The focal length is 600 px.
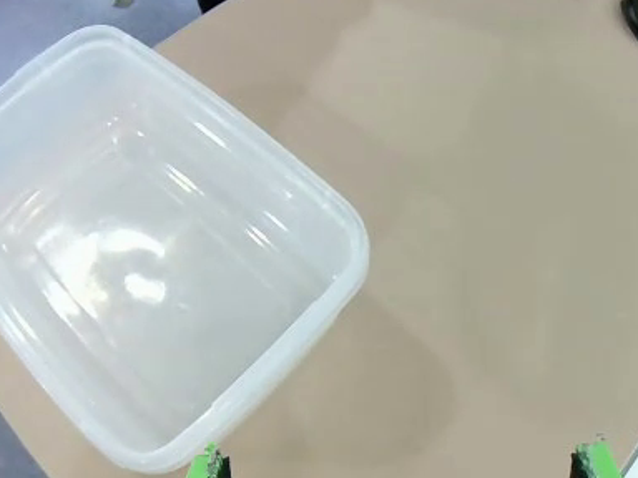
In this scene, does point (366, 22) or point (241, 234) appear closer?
point (241, 234)

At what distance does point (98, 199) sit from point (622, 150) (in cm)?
49.8

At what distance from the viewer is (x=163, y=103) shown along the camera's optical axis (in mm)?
472

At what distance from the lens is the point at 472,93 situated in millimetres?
572

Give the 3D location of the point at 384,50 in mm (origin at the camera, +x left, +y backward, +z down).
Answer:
(-63, -601, -196)

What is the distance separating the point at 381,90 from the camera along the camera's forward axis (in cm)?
57.4

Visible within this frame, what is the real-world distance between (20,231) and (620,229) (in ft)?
1.771

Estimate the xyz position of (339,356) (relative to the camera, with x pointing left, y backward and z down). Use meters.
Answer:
(-0.015, -0.447, 0.088)

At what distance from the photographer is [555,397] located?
1.397 ft

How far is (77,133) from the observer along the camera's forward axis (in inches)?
20.96

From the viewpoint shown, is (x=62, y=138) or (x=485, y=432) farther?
(x=62, y=138)

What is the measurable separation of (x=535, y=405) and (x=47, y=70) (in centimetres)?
47.7

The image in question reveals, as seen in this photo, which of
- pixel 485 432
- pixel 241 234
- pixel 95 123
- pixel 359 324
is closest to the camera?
pixel 485 432

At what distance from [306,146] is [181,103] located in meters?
0.135

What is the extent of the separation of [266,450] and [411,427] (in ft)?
0.352

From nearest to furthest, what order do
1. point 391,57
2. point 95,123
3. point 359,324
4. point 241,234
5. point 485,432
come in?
point 485,432, point 359,324, point 241,234, point 95,123, point 391,57

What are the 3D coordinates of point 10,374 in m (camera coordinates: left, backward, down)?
(0.259, -0.446, 0.103)

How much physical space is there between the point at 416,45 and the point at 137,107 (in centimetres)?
28.8

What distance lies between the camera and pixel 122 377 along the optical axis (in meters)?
0.443

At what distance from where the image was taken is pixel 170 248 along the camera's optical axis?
494mm

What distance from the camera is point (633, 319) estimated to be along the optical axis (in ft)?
1.493

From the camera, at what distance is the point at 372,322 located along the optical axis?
1.510ft

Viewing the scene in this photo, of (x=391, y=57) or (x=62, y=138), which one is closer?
(x=62, y=138)
